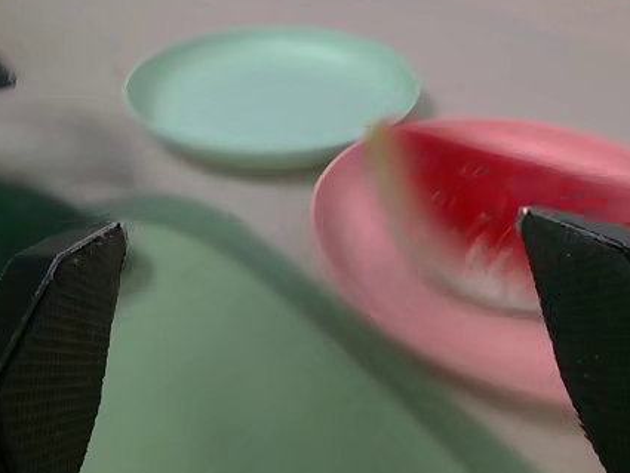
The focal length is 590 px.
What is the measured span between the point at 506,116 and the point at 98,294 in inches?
12.96

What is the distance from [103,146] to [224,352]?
0.568ft

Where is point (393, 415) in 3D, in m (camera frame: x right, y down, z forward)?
(0.025, 0.058, 0.197)

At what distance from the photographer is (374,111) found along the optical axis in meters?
0.362

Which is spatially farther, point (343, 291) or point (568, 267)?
point (343, 291)

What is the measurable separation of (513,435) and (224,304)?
0.366 feet

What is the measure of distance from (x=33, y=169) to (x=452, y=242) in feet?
0.734

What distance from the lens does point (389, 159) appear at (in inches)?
9.57

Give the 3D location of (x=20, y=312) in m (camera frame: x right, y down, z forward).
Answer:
(-0.034, 0.009, 0.064)

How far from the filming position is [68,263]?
2.94 inches

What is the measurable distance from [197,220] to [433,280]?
0.110 m

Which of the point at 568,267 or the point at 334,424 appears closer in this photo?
the point at 568,267

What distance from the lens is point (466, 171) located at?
0.237 meters

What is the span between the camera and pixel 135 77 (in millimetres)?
381

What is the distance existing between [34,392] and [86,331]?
1.6 cm

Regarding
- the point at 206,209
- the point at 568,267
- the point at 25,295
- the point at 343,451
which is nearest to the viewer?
the point at 25,295

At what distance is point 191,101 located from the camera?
37.9 cm

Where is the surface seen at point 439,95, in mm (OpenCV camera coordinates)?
(82, -94, 390)

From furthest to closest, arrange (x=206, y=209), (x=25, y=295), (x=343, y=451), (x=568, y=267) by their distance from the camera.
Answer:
(x=206, y=209) > (x=343, y=451) > (x=568, y=267) > (x=25, y=295)

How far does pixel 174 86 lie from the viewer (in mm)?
396

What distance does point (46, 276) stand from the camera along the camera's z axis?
0.070 meters

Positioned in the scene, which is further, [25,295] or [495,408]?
[495,408]

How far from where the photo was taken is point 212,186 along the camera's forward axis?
0.973ft
